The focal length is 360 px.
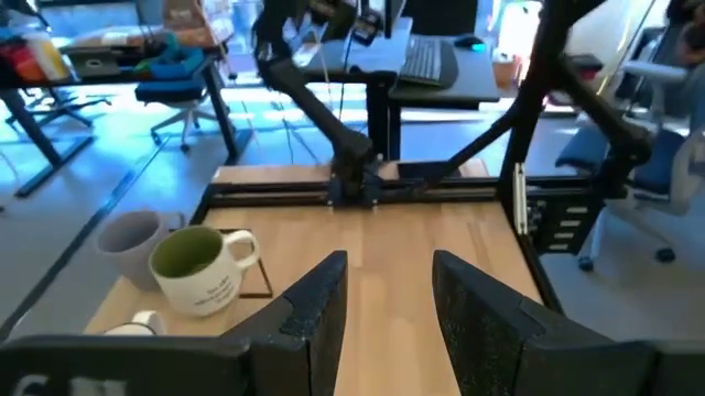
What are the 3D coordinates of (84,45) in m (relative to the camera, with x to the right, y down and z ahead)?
(-1.386, -0.795, 1.799)

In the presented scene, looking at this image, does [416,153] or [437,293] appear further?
[416,153]

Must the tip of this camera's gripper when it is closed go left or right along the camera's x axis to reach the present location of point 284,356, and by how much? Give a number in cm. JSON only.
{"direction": "left", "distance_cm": 1.9}

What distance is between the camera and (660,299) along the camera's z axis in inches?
60.59

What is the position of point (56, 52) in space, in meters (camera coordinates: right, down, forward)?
(-1.551, -0.773, 1.828)

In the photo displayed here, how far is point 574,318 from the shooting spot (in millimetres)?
1494

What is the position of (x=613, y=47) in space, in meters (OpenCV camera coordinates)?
(2.027, -1.209, 2.774)

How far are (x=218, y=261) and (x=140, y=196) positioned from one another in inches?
86.60

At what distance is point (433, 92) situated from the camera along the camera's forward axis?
1.142 meters

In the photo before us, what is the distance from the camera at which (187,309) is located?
0.474 metres

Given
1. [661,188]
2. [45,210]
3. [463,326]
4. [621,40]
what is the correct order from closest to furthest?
1. [463,326]
2. [661,188]
3. [45,210]
4. [621,40]

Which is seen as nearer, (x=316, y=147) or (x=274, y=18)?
(x=274, y=18)

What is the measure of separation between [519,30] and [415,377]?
336.9 centimetres

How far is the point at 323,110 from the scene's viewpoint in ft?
2.555

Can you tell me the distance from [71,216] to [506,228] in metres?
2.530

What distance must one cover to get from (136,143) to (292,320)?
128.91 inches

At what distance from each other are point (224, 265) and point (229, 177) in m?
0.554

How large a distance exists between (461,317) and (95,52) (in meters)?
2.334

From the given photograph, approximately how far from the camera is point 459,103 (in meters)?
1.122

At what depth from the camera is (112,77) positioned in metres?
1.829

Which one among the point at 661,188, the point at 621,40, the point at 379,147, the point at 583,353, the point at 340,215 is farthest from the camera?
the point at 621,40

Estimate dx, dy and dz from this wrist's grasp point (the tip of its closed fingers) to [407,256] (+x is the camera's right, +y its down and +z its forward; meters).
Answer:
(0.097, 0.098, 0.638)

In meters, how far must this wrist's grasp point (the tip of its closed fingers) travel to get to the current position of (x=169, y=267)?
0.463

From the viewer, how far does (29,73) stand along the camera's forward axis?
1.838 metres

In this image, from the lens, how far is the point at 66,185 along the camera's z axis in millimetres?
2432

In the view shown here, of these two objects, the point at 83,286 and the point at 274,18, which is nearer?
the point at 274,18

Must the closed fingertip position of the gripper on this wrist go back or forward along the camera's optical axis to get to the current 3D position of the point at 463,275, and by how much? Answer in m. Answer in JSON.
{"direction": "back", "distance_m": 0.024}
